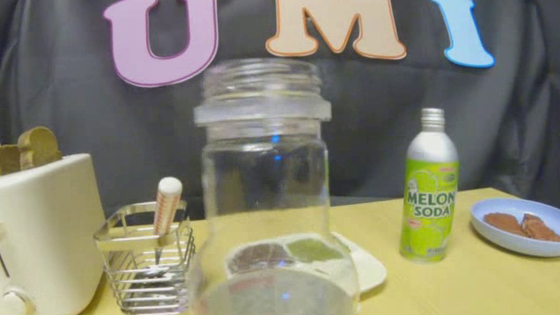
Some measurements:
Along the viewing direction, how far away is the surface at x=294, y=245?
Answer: 8.6 centimetres.
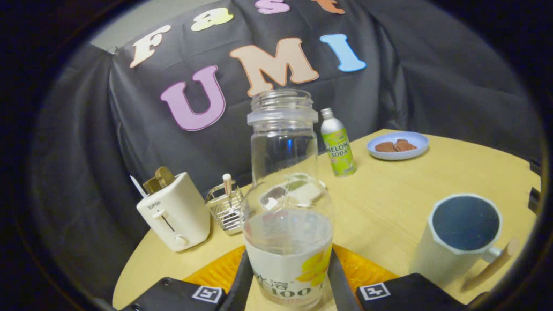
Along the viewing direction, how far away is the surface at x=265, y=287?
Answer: 9.4 centimetres.
